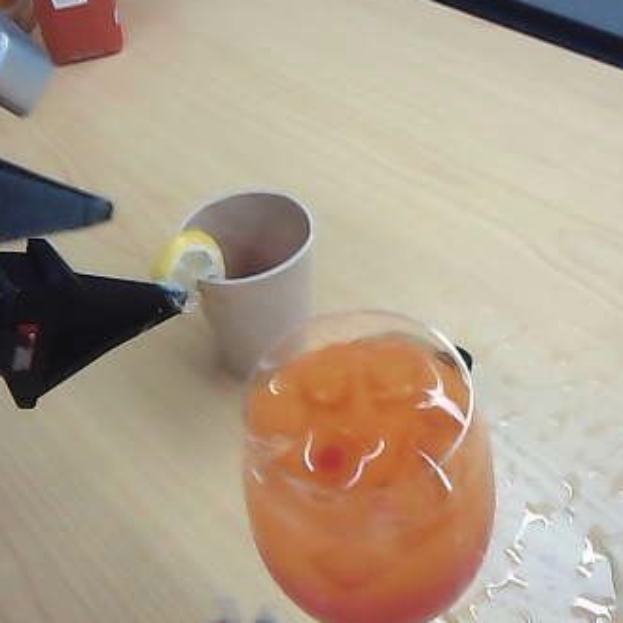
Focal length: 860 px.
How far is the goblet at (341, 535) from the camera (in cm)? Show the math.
Physical size: about 6.8 cm
Endpoints: (254, 537), (488, 533)
Apparent size = sqrt((488 - 254)^2 + (537 - 533)^2) = 234 px
Depth = focal length * physical size / apparent size = 860 * 6.8 / 234 = 25.0 cm
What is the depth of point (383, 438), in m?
0.24
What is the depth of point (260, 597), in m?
0.41
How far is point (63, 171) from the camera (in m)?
0.67
